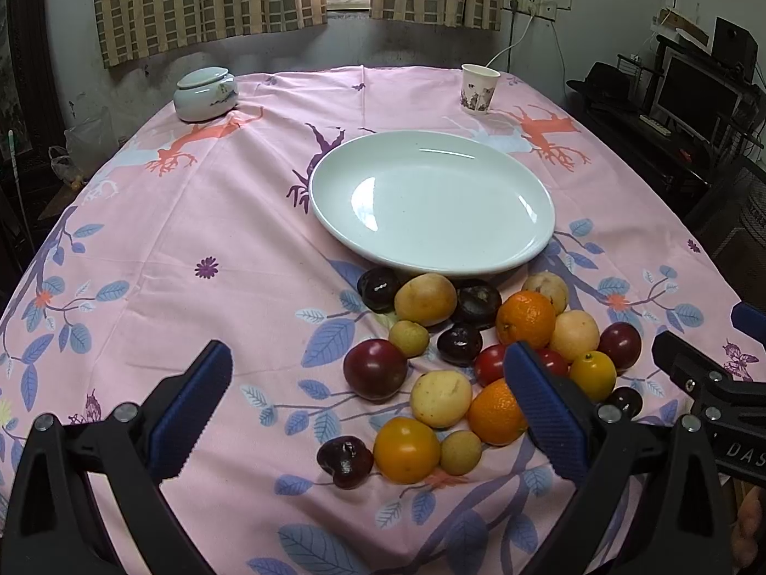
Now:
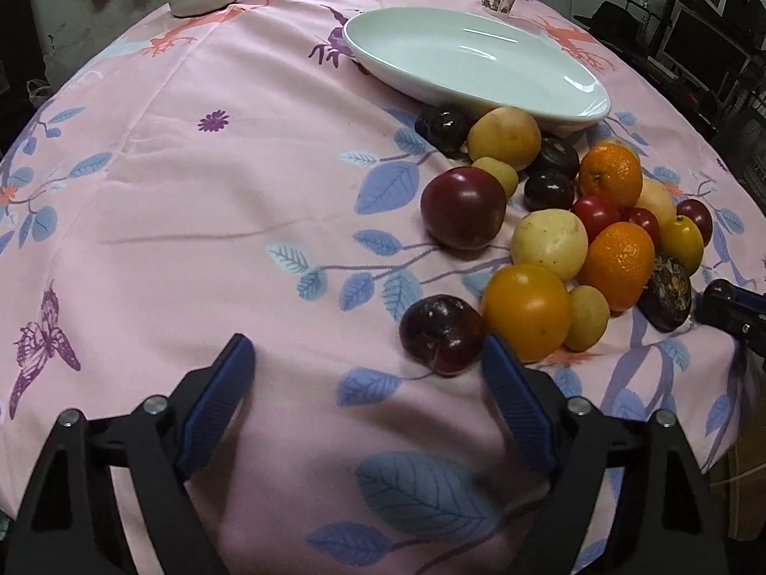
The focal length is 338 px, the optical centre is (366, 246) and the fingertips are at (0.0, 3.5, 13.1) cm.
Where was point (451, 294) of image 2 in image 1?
[355, 434]
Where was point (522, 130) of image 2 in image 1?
[432, 299]
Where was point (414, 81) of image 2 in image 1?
[357, 247]
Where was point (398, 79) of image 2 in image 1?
[346, 243]
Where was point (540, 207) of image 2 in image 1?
[446, 360]
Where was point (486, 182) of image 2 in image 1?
[389, 354]
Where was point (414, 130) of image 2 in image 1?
[355, 290]
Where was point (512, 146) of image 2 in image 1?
[424, 312]
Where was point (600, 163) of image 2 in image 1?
[509, 315]
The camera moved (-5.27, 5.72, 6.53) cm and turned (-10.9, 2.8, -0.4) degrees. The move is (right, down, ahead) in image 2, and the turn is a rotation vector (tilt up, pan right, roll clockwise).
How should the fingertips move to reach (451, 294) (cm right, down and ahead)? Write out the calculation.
In image 1: (355, 434)
Lens distortion: large, but it mostly cancels out here
Corrected for the turn = (355, 434) rotated by (10.9, -2.8, 0.4) degrees = (339, 357)
Disparity in x = 339 − 451 = -112 px
Pixels from centre = 339 − 366 = -27 px
Depth = (focal length × move right − pixels from centre × move ahead) ÷ disparity = (338 × (-5.27) − (-27) × 6.53) ÷ (-112) = (-1781.26 − (-176.31)) ÷ (-112) = -1604.95 ÷ (-112) = 14.3 cm
Right of the camera = (x − centre x) × depth ÷ focal length = (451 − 366) × 14.3 ÷ 338 = 3.6 cm
Down from the camera = (y − centre y) × depth ÷ focal length = (294 − 246) × 14.3 ÷ 338 = 2.0 cm
From the fingertips = (right, down, depth) − fingertips = (3.6, 2.0, 14.3) − (0.0, 3.5, 13.1) = (3.6, -1.5, 1.2) cm
Between the fingers? no
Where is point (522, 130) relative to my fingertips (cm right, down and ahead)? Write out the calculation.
In image 1: (432, 299)
Lens distortion: too large to triangulate
Depth ≈ 16.9 cm
Right of the camera ≈ 8.8 cm
Down from the camera ≈ -6.5 cm
From the fingertips = (right, down, depth) − fingertips = (8.8, -6.5, 16.9) − (0.0, 3.5, 13.1) = (8.8, -10.0, 3.8) cm
Between the fingers? no
